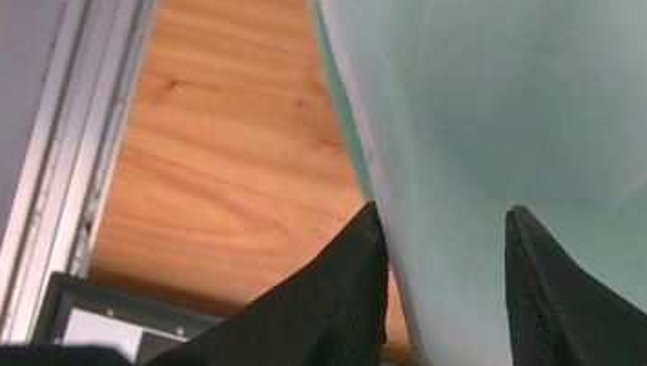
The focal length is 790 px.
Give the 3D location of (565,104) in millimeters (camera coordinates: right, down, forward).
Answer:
(97, -31, 305)

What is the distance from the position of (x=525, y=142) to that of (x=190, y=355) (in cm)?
24.5

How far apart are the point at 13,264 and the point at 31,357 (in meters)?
0.469

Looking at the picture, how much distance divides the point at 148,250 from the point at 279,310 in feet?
1.149

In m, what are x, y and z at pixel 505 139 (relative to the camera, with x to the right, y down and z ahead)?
(0.073, -0.017, 0.306)

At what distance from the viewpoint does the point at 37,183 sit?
480 mm

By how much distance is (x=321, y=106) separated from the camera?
42.3cm

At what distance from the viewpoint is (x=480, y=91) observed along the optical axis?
30.8cm

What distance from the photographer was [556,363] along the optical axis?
2.94 inches

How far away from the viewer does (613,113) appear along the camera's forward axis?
0.992 ft

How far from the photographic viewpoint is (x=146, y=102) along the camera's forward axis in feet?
1.415

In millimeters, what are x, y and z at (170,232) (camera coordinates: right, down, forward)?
(-78, 25, 433)

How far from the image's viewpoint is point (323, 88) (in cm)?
42.3

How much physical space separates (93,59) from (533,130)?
0.269 metres

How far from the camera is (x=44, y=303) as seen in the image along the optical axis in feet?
1.375

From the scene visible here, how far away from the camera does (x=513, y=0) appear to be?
0.306 meters

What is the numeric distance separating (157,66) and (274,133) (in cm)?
7.1
